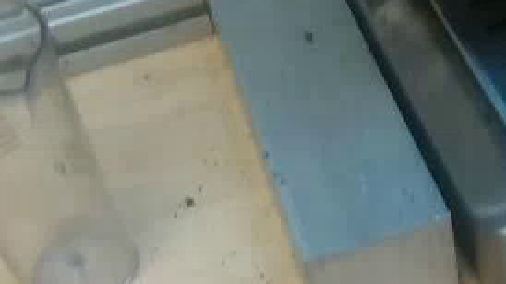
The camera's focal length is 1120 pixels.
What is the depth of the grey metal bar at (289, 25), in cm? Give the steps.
Actual size ≈ 4.8 cm
Edge pixels: (226, 47), (346, 6)
Size in the image = √((346 − 226)² + (47 − 6)²) = 127 px
Depth = focal length × actual size / size in the image = 1120 × 4.8 / 127 = 42.3 cm
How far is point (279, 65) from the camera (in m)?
0.408
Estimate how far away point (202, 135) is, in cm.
46.2
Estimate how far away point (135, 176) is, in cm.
45.1
